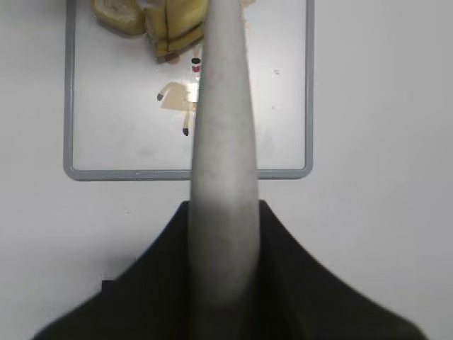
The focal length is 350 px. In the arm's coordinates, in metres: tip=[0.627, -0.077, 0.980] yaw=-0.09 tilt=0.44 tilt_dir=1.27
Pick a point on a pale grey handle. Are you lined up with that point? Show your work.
Pale grey handle: pixel (224, 223)
Going straight down, the gripper lands at: (224, 229)
Offset right in the image ≈ -0.005 m
Offset up in the image ≈ 0.010 m
Image right, in the arm's axes = (cos(yaw), sin(yaw)) = (cos(-0.09), sin(-0.09)) = (0.996, -0.090)
Image up, in the arm's axes = (-sin(yaw), cos(yaw)) = (0.090, 0.996)
Move = offset right · image right + offset up · image up = -0.005 · (0.996, -0.090) + 0.010 · (0.090, 0.996) = (-0.004, 0.010) m
New position = tip + move = (0.627, -0.077) + (-0.004, 0.010) = (0.623, -0.067) m
Length of the move = √((-0.004)² + 0.010²) = 0.011 m
Lined up (within 0.02 m)? 0.011 < 0.02, so yes
